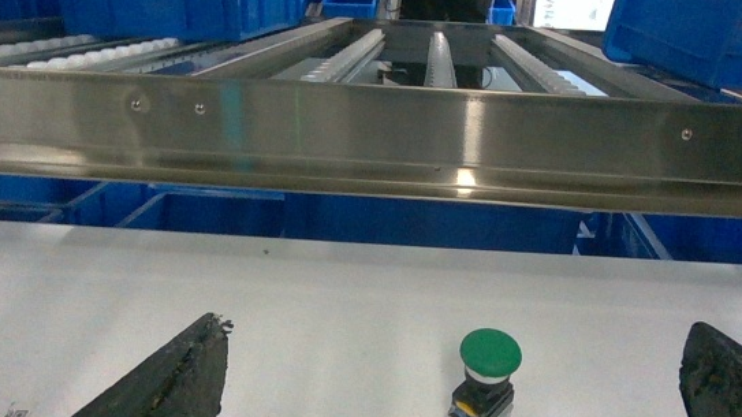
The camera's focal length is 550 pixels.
### How far to go forward till I'm level with the green button, in centimetres?
15.8

### Is the green button sitting left or right of the fingertips?
right

